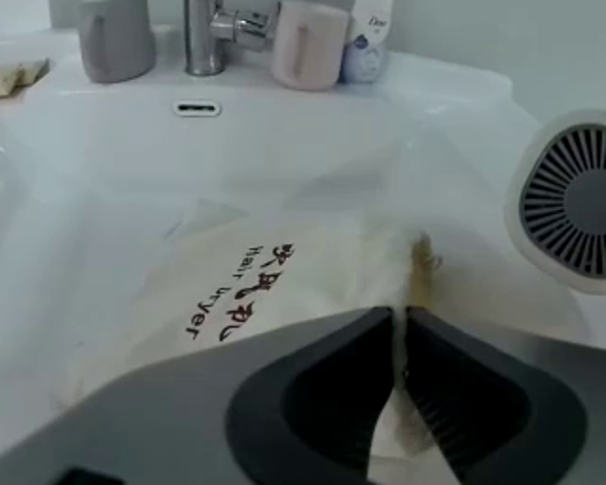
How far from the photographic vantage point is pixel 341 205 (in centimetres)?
37.4

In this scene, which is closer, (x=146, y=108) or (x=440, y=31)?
(x=146, y=108)

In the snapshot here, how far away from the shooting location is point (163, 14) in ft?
1.34

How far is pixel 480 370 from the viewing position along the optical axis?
0.06 metres

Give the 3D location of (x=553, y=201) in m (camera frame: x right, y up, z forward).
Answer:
(0.098, 0.011, 0.084)

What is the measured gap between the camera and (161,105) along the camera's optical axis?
305 millimetres

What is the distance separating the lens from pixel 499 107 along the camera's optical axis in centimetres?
37.8

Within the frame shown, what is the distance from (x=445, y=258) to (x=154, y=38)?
44.9 cm

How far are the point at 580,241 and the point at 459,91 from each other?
42.3cm

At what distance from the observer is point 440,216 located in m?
0.31

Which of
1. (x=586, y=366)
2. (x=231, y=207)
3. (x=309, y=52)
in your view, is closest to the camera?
(x=586, y=366)

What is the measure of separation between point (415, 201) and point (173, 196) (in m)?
0.31

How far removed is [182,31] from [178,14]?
6.15 inches

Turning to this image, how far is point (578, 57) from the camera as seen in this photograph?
414 millimetres

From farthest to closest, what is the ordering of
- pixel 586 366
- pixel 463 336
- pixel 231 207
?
1. pixel 231 207
2. pixel 463 336
3. pixel 586 366

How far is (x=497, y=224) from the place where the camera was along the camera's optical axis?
0.807 feet

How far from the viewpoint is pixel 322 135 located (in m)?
0.34

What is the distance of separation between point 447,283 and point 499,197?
107 mm

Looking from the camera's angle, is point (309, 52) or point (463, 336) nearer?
point (463, 336)

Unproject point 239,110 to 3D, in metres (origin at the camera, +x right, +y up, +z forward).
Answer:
(-0.079, 0.146, 0.315)

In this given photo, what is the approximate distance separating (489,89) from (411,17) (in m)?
0.21

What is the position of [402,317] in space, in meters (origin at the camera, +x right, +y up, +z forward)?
(0.036, -0.030, 0.106)
